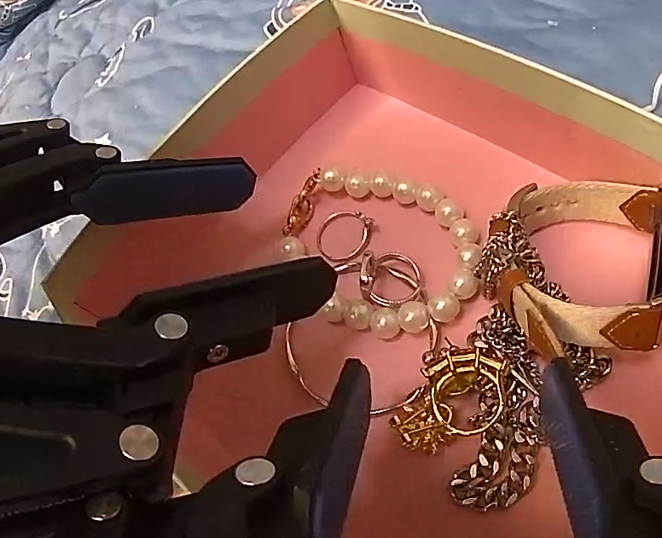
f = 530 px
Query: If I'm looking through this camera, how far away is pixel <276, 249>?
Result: 19.1 cm
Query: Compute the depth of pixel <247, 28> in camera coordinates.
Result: 26.0 cm
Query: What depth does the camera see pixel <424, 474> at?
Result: 14.2 cm
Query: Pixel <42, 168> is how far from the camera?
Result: 13.1 cm
